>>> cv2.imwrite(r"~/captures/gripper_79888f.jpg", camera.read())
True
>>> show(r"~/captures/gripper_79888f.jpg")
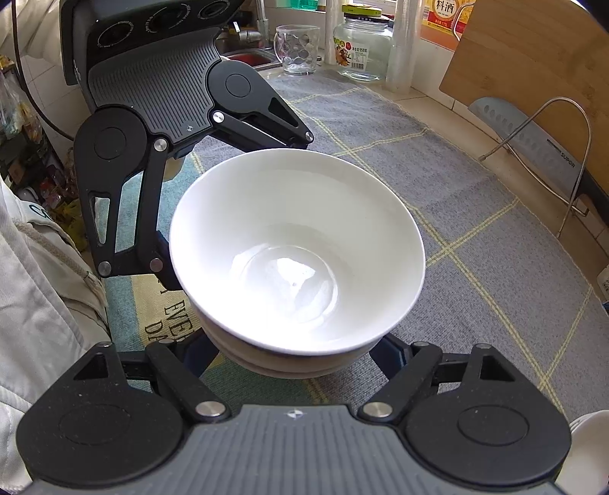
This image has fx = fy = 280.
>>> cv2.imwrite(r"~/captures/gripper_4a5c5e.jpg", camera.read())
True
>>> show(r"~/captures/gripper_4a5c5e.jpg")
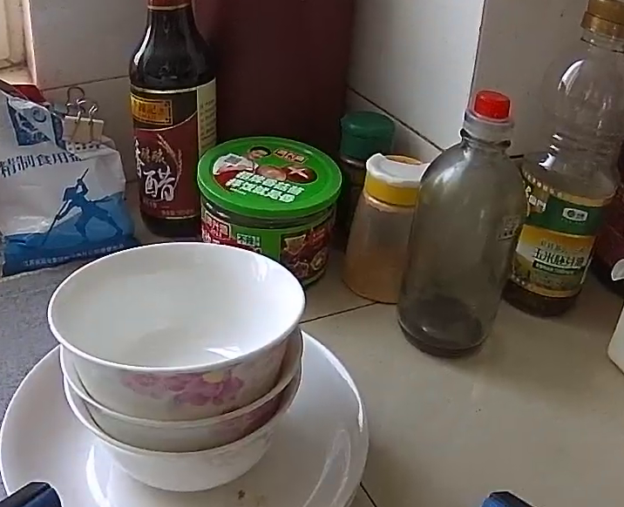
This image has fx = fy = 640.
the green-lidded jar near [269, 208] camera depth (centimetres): 43
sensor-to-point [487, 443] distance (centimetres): 37
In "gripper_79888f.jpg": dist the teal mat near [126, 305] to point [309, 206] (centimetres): 16
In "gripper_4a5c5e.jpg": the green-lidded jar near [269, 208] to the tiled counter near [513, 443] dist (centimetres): 22
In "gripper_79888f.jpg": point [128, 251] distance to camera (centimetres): 13
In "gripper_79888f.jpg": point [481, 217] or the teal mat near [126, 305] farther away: point [481, 217]
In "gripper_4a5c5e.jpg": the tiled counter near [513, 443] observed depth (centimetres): 37
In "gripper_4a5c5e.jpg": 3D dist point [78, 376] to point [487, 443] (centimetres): 24
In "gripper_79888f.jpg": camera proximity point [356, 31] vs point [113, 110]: point [113, 110]
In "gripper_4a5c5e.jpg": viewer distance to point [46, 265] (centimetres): 48
